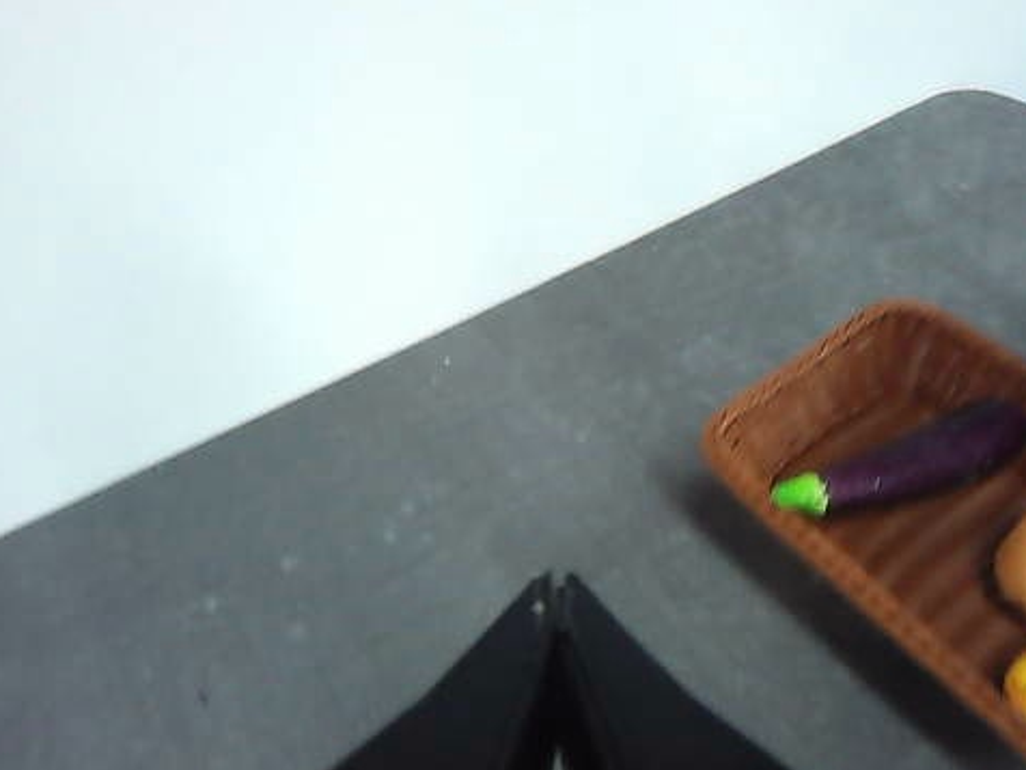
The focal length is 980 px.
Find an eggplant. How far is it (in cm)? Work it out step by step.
Pixel: (962, 445)
Endpoints: (892, 440), (914, 494)
Size in pixels = sqrt((914 - 892)**2 + (494 - 440)**2) = 58 px
Real size ~ 4.0 cm
Depth = focal length * real size / size in pixels = 980 * 4.0 / 58 = 67.6 cm
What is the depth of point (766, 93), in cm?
101.9
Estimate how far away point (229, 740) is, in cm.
66.7
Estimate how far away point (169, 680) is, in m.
0.71
